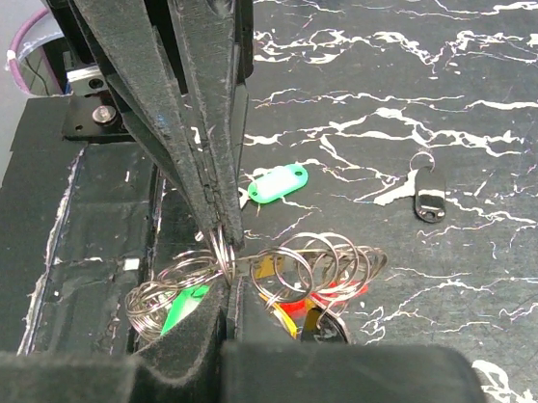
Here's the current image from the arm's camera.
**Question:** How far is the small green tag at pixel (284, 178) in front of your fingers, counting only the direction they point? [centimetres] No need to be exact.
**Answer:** About 15 centimetres, forward only.

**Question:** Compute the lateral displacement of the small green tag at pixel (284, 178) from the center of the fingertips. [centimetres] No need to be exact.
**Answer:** My estimate is 3 centimetres to the right.

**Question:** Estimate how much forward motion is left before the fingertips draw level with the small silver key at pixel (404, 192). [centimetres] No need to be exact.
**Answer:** About 14 centimetres.

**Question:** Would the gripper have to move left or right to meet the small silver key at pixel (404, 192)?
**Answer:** Right.

